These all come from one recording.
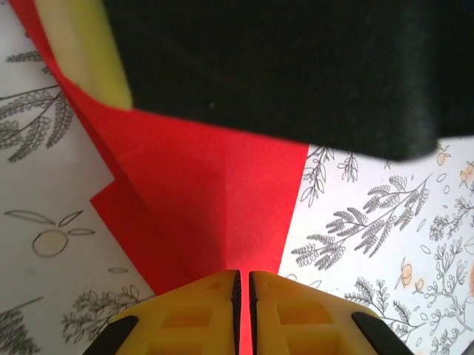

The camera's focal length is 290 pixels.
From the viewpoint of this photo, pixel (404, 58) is 1 inch away.
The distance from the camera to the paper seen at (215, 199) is 4 inches.
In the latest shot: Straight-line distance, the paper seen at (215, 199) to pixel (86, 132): 2 inches.
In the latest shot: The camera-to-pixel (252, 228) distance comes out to 5 inches.
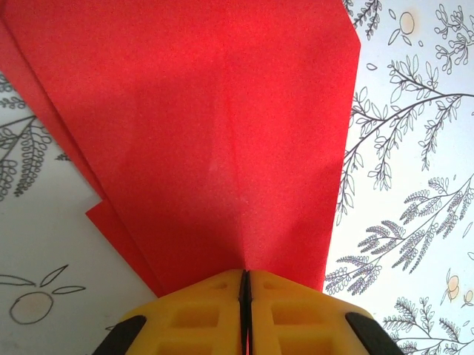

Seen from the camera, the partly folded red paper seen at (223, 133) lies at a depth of 3 inches.
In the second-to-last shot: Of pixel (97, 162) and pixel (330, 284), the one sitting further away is pixel (330, 284).
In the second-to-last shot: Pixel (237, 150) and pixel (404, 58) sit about 3 inches from each other.
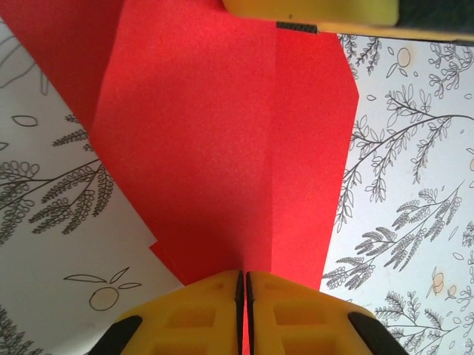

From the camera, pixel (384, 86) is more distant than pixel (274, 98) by 1 inch.
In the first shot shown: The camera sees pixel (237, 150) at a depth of 4 inches.
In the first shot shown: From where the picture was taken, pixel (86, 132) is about 3 inches away.
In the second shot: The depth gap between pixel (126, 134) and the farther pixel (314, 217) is 1 inch.
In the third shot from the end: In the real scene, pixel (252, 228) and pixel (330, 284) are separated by 2 inches, point to point.
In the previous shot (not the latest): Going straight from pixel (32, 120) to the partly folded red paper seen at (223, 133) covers 2 inches.
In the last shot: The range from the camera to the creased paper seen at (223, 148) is 4 inches.
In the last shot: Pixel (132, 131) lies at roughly 3 inches from the camera.
